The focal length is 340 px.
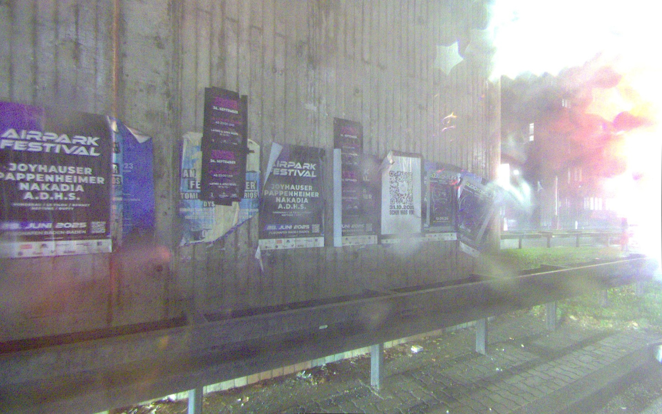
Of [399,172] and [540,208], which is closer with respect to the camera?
[399,172]

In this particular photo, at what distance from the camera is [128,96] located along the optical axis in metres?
2.26

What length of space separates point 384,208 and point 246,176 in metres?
1.41

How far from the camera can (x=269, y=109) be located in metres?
2.76

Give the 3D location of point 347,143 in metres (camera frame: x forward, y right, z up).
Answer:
(3.18, 0.12, 0.60)

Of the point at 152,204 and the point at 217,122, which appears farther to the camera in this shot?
the point at 217,122

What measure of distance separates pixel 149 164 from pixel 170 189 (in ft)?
0.69

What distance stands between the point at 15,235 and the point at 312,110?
2.15 metres

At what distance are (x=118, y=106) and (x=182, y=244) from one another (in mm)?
962

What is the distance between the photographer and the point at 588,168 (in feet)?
162

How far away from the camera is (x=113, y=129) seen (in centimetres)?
224

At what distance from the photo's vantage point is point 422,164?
368cm

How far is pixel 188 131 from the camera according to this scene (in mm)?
2422

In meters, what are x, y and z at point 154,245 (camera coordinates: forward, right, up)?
(2.33, -1.23, -0.24)

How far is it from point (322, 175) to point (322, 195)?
0.18 metres

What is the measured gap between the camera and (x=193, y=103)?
242 cm

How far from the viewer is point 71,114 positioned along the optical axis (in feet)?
6.75

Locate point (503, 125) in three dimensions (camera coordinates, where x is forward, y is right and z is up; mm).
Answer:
(4282, 2143, 1016)

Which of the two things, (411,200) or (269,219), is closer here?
(269,219)

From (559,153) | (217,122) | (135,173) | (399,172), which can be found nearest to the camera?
(135,173)

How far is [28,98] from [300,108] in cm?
177

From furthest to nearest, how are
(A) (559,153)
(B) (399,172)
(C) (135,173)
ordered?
(A) (559,153) > (B) (399,172) > (C) (135,173)

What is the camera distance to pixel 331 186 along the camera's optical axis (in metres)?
3.03
